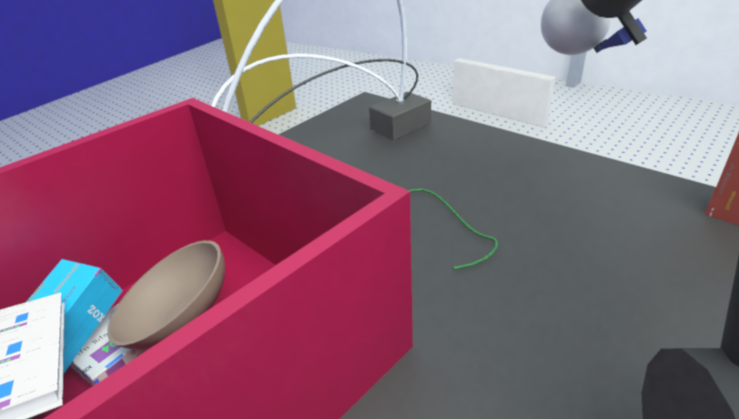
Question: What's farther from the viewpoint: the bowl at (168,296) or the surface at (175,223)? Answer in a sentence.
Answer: The more distant is the surface at (175,223).

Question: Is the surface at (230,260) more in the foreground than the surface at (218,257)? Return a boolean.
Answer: False

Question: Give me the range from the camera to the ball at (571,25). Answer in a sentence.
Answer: That's 19.2in.

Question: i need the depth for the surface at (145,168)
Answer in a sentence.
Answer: I'd say 19.6in.

